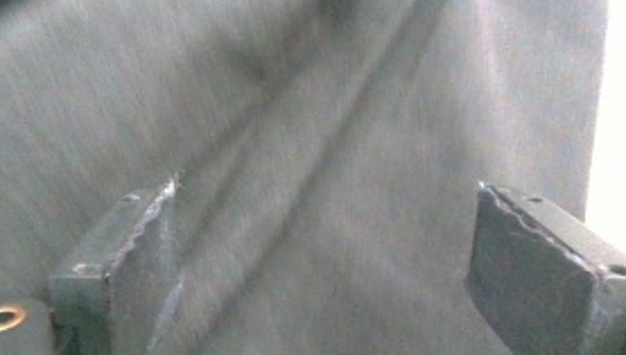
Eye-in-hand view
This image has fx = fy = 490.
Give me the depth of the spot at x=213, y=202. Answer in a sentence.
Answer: From the lens, the spot at x=213, y=202 is about 5.8 in away.
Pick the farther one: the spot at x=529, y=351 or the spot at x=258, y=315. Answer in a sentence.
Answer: Of the two, the spot at x=529, y=351 and the spot at x=258, y=315, the farther is the spot at x=258, y=315.
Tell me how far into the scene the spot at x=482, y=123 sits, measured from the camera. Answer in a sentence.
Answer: The camera sees the spot at x=482, y=123 at a depth of 6.9 in.
